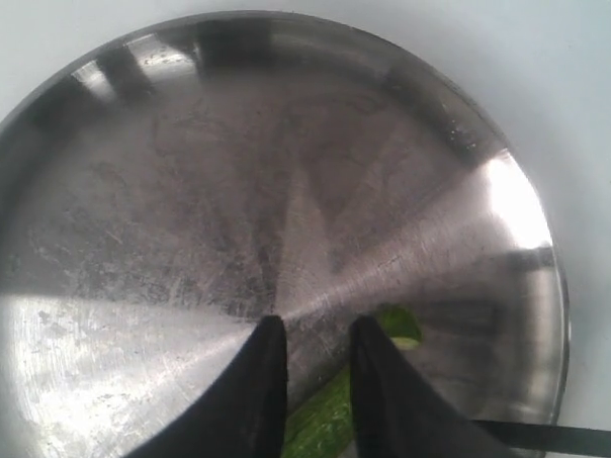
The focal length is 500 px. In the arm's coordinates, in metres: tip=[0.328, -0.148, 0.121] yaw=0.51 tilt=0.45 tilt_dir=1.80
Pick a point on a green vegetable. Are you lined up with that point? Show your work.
Green vegetable: at (320, 427)
Where the gripper would land: (288, 309)
Gap right in the image: about 0.012 m
Gap up in the image: about -0.041 m
Image right, in the arm's axes = (cos(yaw), sin(yaw)) = (cos(0.51), sin(0.51)) = (0.873, 0.488)
Image up, in the arm's axes = (-sin(yaw), cos(yaw)) = (-0.488, 0.873)
Move = gap right * image right + gap up * image up = 0.012 * (0.873, 0.488) + (-0.041) * (-0.488, 0.873) = (0.030, -0.030) m
New position = tip + move = (0.328, -0.148) + (0.030, -0.030) = (0.358, -0.178) m
Distance to move = sqrt(0.030^2 + (-0.030)^2) = 0.042 m
Lined up (within 0.02 m)? 0.042 >= 0.02, so no
